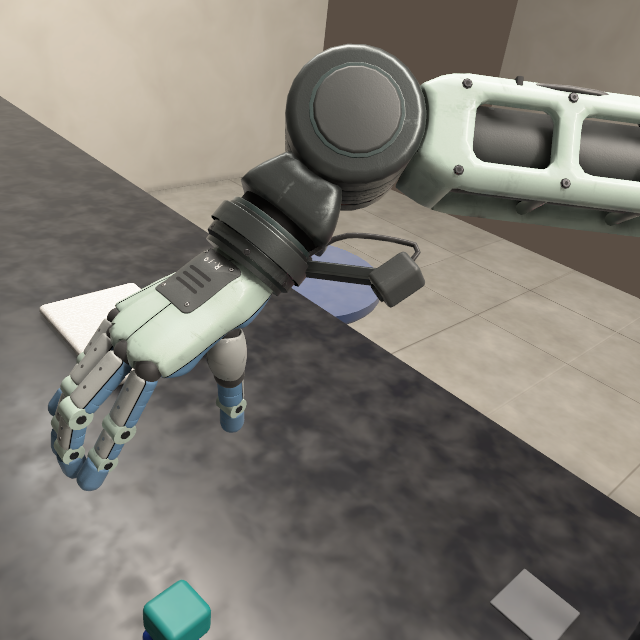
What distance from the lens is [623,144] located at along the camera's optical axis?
13.87 inches

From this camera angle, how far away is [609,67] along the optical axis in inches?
202.16

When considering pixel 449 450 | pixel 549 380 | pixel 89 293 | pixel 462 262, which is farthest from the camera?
pixel 462 262

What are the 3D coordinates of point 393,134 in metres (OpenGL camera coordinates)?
(0.039, 0.099, -0.329)

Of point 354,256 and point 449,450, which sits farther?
point 354,256

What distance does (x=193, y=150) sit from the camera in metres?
3.657

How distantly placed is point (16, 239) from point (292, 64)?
3154 mm

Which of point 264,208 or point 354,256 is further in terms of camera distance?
point 354,256

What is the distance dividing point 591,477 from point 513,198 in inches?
71.25

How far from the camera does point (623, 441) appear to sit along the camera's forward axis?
2100 millimetres

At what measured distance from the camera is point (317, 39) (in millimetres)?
3894

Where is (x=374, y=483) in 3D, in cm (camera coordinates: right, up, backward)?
(6.0, -18.1, -67.7)

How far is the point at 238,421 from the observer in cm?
39.9

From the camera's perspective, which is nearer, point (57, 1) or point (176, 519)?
point (176, 519)

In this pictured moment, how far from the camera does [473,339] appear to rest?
2.568 meters

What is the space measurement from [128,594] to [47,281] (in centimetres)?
59.3

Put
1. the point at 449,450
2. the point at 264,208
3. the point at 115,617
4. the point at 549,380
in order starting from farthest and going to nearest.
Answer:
1. the point at 549,380
2. the point at 449,450
3. the point at 115,617
4. the point at 264,208

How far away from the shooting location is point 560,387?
7.665ft

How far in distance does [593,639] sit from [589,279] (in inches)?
116.82

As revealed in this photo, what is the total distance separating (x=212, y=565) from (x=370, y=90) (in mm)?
441

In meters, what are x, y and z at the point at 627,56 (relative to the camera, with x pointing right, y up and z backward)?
(2.511, 2.152, -5.011)

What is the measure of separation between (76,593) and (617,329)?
275.2cm

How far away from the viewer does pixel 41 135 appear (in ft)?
5.269
